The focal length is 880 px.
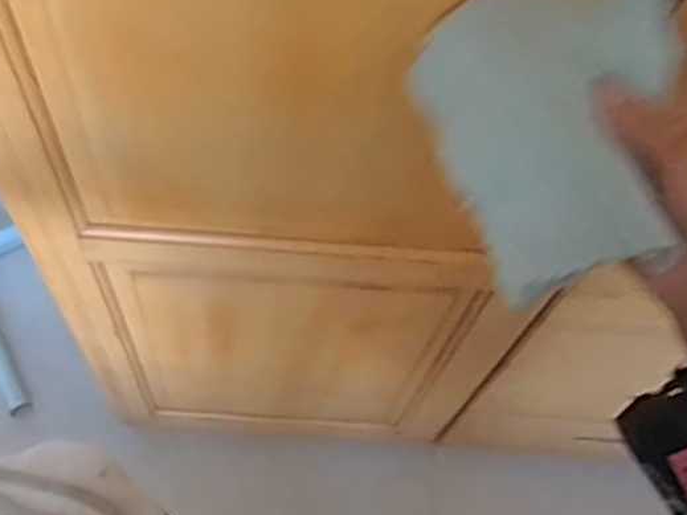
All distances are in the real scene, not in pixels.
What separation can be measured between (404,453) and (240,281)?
714 millimetres

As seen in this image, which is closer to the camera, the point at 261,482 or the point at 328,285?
the point at 328,285

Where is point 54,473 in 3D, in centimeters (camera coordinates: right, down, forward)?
(-16.9, 12.6, 50.0)

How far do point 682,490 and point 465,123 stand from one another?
0.209 m

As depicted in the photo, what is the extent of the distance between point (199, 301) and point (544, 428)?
633 millimetres

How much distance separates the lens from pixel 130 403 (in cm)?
122.7

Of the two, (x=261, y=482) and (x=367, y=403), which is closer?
(x=367, y=403)

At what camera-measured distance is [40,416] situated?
1.413 meters

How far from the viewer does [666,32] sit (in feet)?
1.449

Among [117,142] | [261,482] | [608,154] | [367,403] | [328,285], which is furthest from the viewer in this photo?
[261,482]

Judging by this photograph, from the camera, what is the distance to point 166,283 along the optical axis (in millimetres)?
863

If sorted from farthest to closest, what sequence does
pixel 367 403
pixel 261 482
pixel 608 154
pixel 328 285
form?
pixel 261 482 → pixel 367 403 → pixel 328 285 → pixel 608 154

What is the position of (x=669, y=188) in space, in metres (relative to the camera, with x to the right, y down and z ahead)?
(0.153, -0.033, 0.435)

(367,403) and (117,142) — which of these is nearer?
(117,142)

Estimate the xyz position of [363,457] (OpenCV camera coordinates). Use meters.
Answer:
(0.029, 0.332, 1.478)

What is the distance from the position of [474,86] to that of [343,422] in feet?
3.064

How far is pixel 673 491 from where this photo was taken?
1.482 ft

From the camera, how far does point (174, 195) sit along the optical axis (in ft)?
2.315

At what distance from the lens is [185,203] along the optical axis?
71.9cm

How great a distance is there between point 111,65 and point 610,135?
0.301 metres

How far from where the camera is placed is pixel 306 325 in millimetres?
958

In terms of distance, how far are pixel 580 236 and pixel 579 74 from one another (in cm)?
7.7

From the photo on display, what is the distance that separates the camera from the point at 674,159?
0.437 metres
